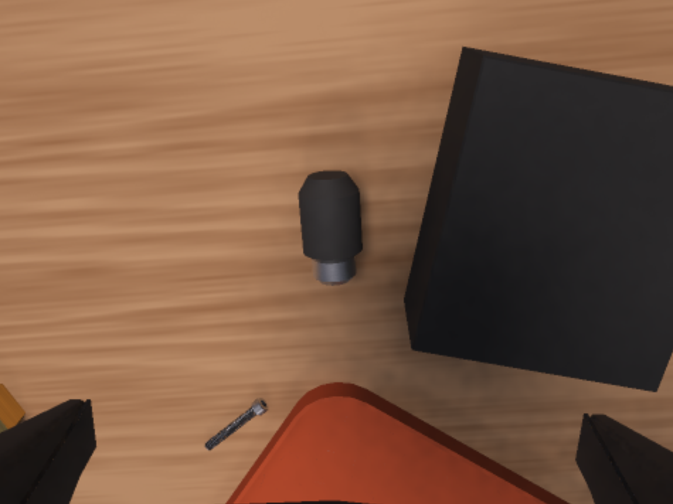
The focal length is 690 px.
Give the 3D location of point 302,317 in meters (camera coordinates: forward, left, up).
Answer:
(0.324, 0.016, -0.031)

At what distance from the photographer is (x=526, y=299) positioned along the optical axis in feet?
0.86

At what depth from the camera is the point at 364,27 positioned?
28.0cm

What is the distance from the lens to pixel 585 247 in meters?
0.26

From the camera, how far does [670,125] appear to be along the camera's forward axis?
23.9 cm

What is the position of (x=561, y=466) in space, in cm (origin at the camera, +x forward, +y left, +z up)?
(34.9, -11.4, -10.9)

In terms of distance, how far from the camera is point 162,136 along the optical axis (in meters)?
0.30

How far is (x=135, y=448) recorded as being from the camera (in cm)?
35.2

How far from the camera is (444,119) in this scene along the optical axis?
0.29 m

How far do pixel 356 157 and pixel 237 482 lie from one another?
181 millimetres

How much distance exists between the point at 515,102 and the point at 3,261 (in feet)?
0.77

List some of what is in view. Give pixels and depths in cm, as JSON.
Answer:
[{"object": "bolt", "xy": [238, 422], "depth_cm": 33.8}, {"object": "box", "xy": [571, 218], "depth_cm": 25.2}, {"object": "plug", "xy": [330, 225], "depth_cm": 28.2}]

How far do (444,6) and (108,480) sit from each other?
283 mm

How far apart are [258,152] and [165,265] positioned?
0.07 m

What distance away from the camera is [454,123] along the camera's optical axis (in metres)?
0.27
